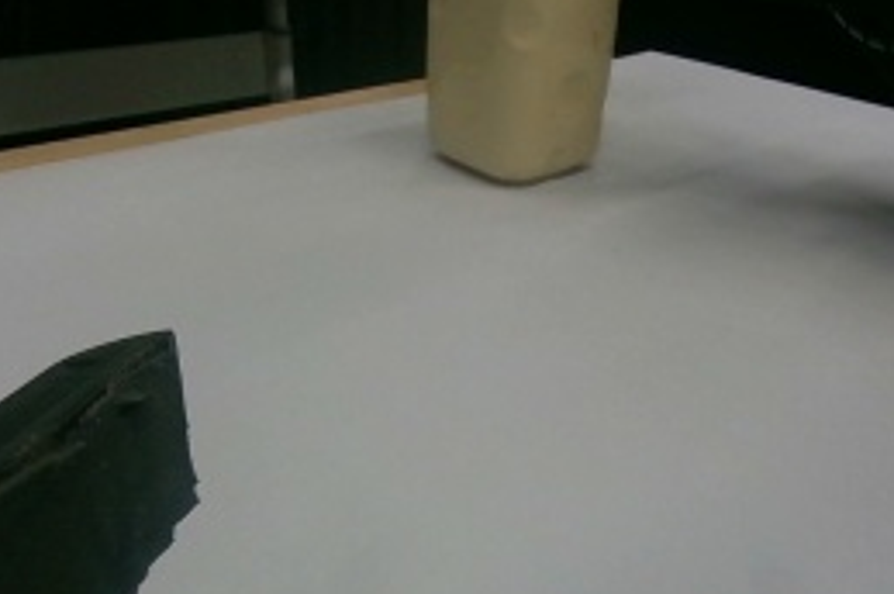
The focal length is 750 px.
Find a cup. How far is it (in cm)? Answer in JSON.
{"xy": [526, 1], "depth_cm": 36.0}
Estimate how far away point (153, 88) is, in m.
1.68
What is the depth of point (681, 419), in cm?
24.4
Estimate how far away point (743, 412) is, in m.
0.25
